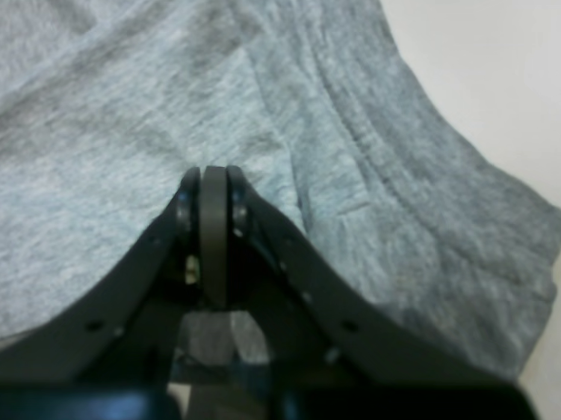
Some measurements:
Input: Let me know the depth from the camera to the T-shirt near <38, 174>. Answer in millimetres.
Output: 139 millimetres
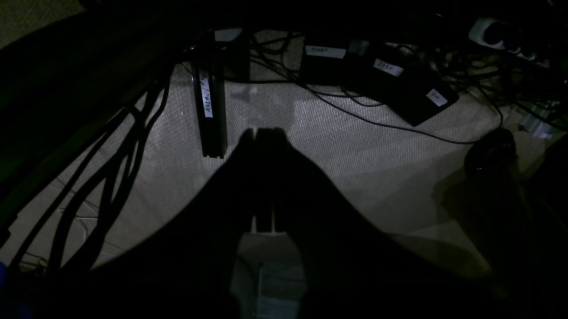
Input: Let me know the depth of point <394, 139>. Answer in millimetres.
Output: 404 millimetres
